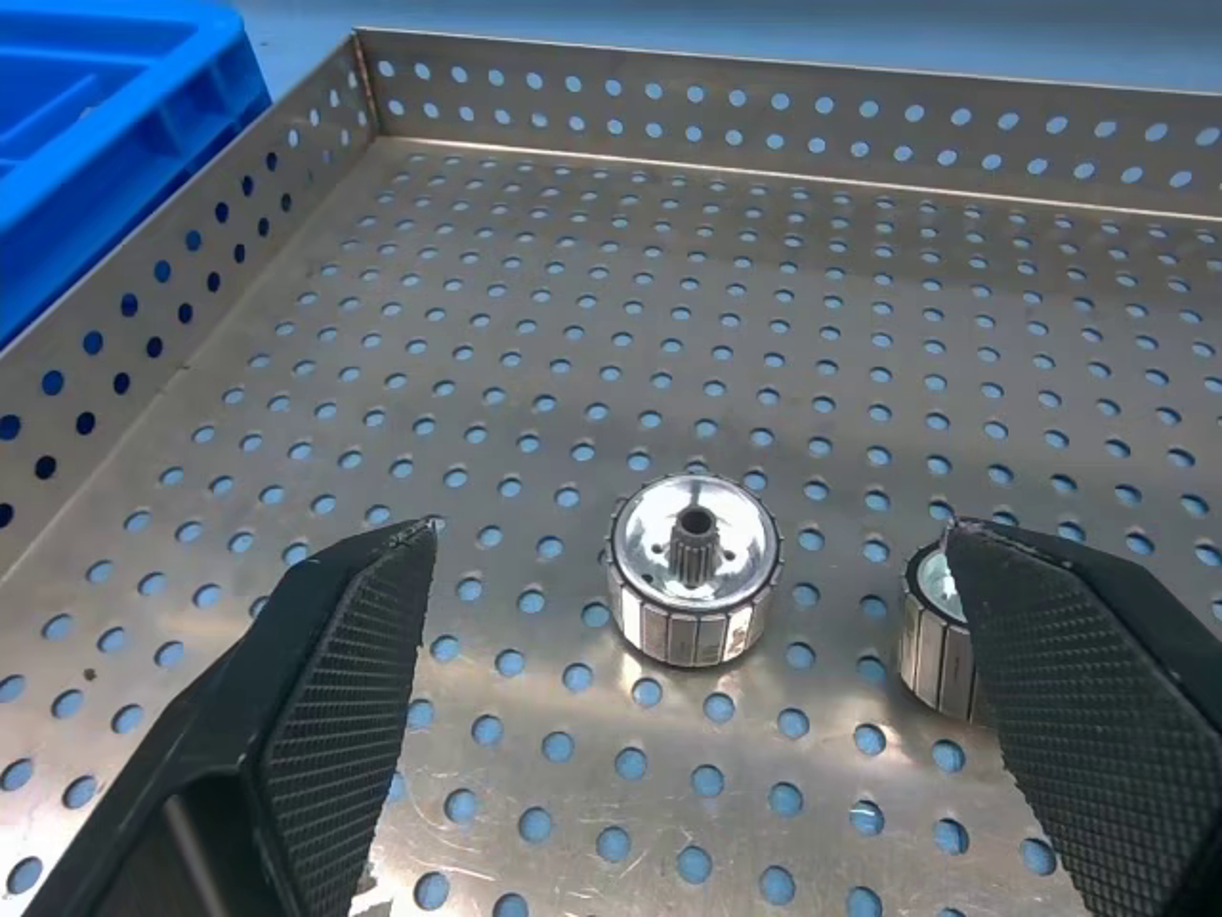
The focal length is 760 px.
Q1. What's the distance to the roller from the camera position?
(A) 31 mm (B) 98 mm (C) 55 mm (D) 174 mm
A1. D

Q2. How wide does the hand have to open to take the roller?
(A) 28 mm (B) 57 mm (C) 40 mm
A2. C

